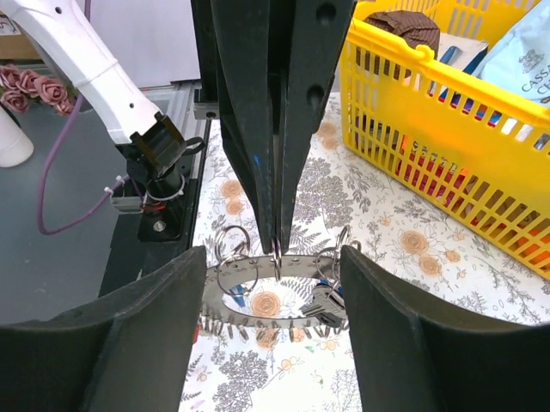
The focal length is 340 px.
> Depth check: is point (305, 32) in front of point (18, 46) from the camera's point of view?
[A] No
[B] Yes
[B]
> What distance separates point (309, 131) from the camera?
[A] 27.5 cm
[B] 15.6 cm
[B]
> For the log: distance between point (309, 131) and point (280, 98)?
[A] 0.4 cm
[B] 2.0 cm
[C] 0.2 cm
[D] 0.9 cm
[B]
> Using depth, how far is point (290, 345) from point (305, 32)?
[A] 38.1 cm
[B] 21.3 cm
[C] 12.0 cm
[D] 67.8 cm
[A]
> In this image, which is closer: point (280, 98) or point (290, 345)?
[A] point (290, 345)
[B] point (280, 98)
[B]
